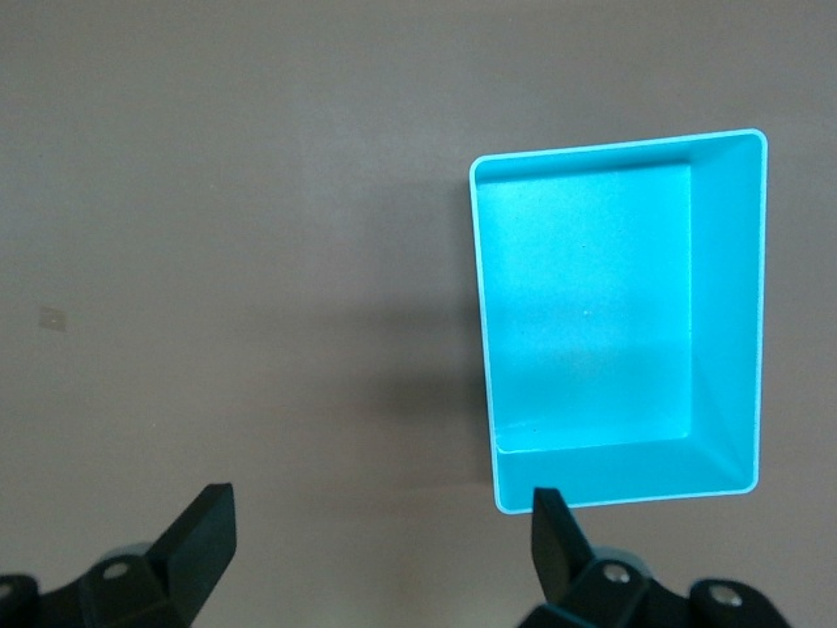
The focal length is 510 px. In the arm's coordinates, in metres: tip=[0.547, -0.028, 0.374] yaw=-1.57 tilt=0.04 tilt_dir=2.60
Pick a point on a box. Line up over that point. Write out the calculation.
Box: pixel (725, 300)
Spot straight below the gripper: (415, 318)
Error right in the image ≈ 0.291 m
Error up in the image ≈ 0.023 m
Image right, in the arm's axes = (cos(yaw), sin(yaw)) = (cos(-1.57), sin(-1.57)) = (0.001, -1.000)
Image up, in the arm's axes = (-sin(yaw), cos(yaw)) = (1.000, 0.001)
Move = error right × image right + error up × image up = 0.291 × (0.001, -1.000) + 0.023 × (1.000, 0.001) = (0.023, -0.291) m
Goal = tip + move = (0.547, -0.028) + (0.023, -0.291) = (0.570, -0.319) m
Length of the move = √(0.023² + (-0.291)²) = 0.292 m
Already lined up (within 0.02 m)? 0.292 ≥ 0.02, so no
